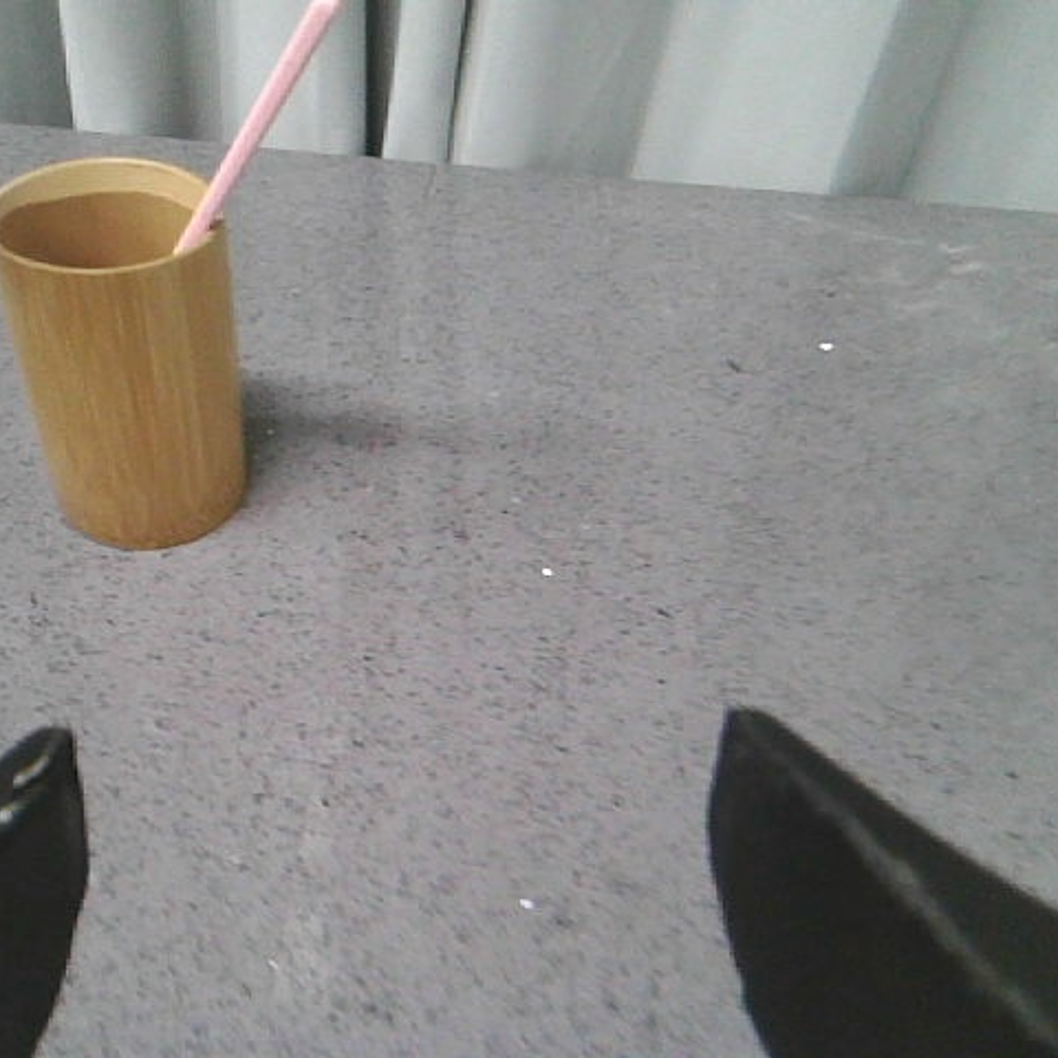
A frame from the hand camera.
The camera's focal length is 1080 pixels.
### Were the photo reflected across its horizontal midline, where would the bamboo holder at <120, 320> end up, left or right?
left

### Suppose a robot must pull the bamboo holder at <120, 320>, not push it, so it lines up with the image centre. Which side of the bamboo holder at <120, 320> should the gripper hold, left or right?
right

